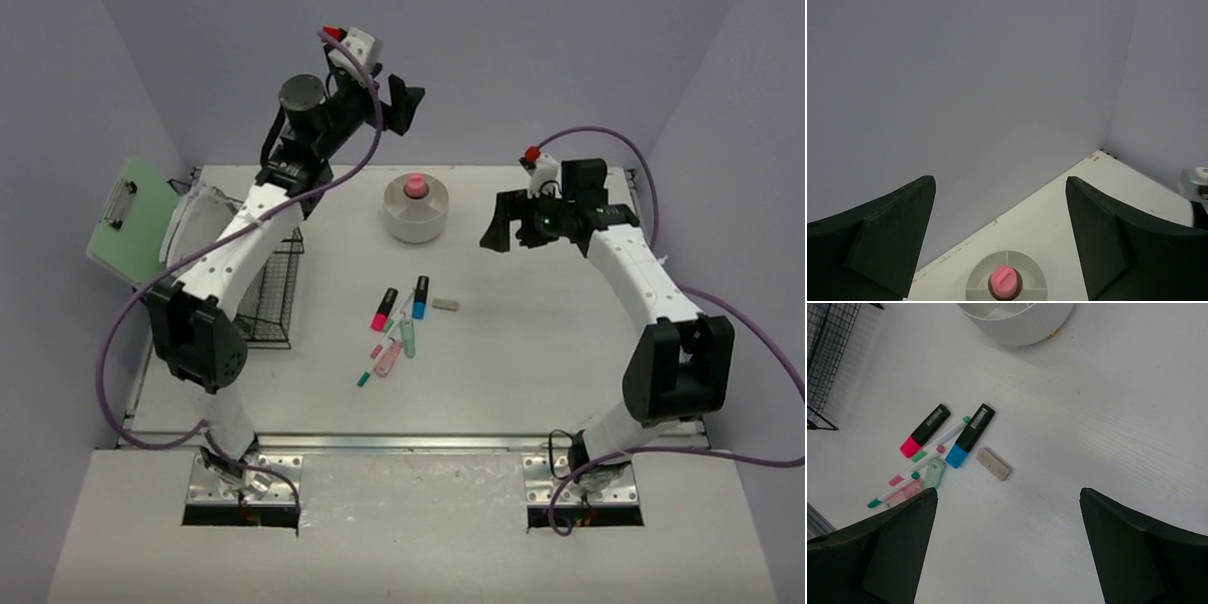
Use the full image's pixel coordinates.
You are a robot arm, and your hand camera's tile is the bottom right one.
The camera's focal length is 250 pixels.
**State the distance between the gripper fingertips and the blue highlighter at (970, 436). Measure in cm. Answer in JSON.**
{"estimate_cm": 22.3}

